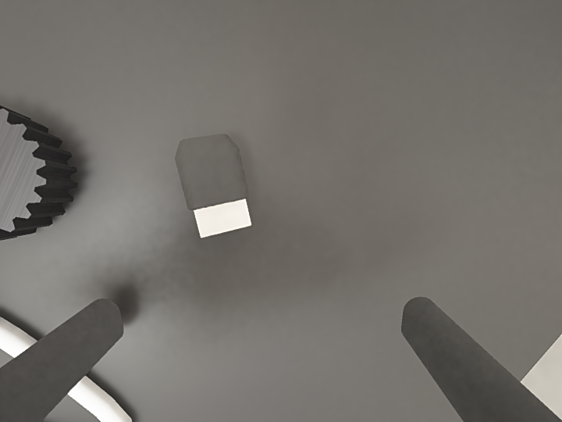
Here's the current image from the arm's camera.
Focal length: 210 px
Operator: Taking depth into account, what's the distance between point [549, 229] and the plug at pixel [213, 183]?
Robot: 0.254 metres
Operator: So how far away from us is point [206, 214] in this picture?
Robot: 0.083 metres
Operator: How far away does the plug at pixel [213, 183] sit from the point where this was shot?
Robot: 0.081 metres
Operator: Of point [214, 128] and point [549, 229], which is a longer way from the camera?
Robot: point [549, 229]
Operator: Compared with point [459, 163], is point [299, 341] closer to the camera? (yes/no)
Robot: yes
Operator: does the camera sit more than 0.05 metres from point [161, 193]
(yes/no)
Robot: yes
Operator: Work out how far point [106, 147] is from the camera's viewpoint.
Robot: 0.086 metres
